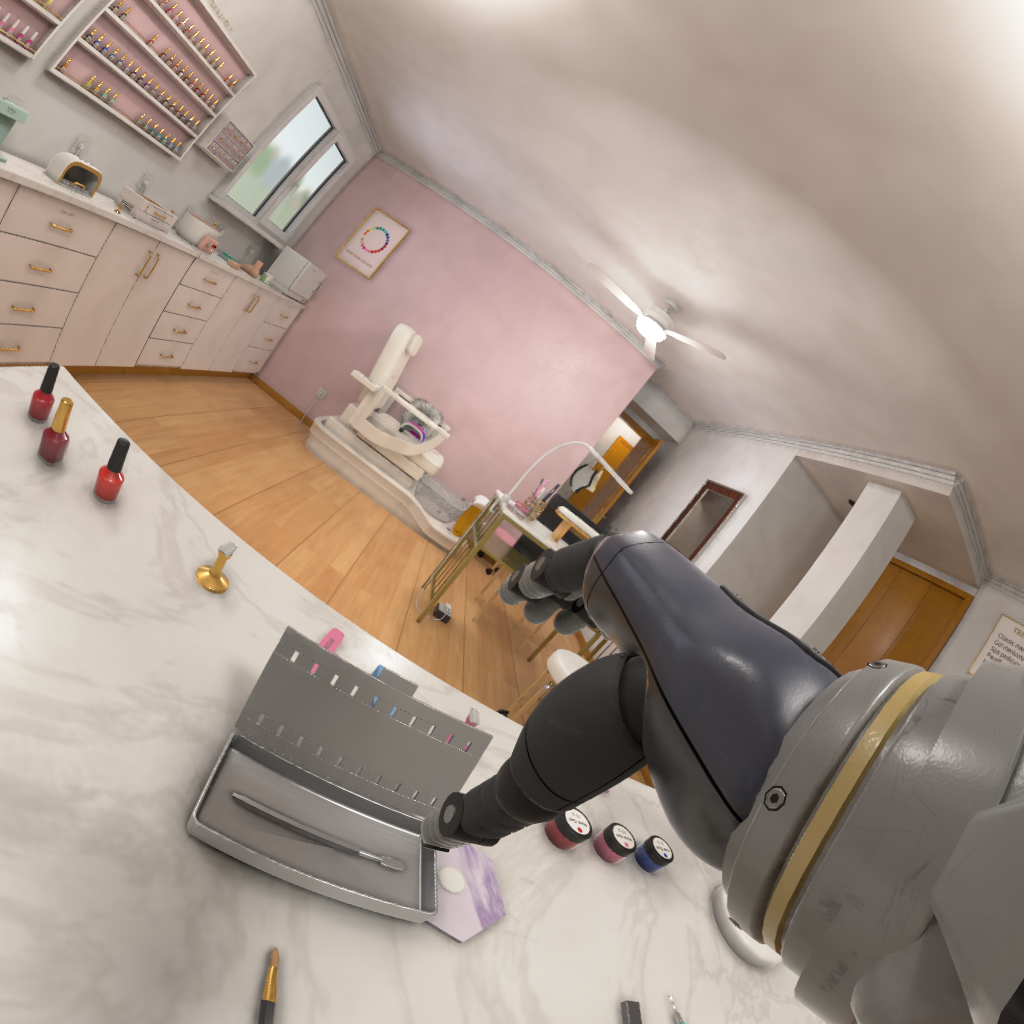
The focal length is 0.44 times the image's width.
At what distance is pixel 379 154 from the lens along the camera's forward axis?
10.298 feet

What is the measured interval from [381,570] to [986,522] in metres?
3.551

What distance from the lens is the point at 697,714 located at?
7.0 cm

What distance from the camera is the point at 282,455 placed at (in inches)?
110.95

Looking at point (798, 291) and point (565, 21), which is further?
point (798, 291)

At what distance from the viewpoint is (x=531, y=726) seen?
0.333ft

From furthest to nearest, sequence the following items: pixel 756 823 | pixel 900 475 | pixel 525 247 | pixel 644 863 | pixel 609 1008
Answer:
pixel 525 247 → pixel 900 475 → pixel 644 863 → pixel 609 1008 → pixel 756 823

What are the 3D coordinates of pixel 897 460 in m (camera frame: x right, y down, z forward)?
(2.260, -0.302, 1.941)

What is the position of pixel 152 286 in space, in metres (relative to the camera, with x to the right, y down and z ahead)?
(-1.885, -1.182, 1.610)

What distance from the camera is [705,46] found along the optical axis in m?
0.760

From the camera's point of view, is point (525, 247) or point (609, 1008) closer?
point (609, 1008)

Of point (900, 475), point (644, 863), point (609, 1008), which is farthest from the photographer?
point (900, 475)

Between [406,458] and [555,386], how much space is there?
1474mm

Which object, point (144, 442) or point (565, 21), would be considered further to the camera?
point (144, 442)

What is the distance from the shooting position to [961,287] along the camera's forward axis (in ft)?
2.659

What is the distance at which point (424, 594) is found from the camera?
2.661 m

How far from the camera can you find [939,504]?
1.667 meters

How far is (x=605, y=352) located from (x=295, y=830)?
13.359ft

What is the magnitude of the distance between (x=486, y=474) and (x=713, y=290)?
8.104ft

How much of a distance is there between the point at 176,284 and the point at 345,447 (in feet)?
5.757

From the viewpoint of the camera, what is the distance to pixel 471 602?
307.1 centimetres

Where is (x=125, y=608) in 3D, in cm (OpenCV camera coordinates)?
(-33.1, 8.3, 27.8)

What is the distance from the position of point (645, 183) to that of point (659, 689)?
2.388 metres
